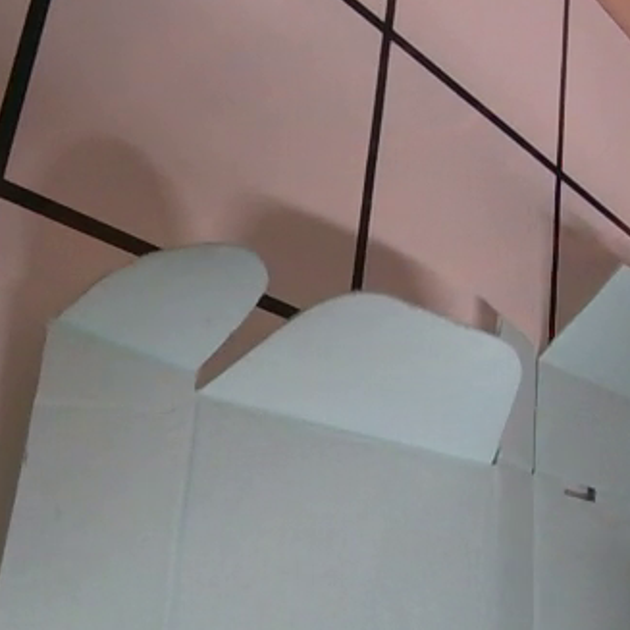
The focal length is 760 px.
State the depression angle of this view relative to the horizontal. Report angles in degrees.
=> 45
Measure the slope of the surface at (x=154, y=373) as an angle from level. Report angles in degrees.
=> 2
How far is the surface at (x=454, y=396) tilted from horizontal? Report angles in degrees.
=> 35
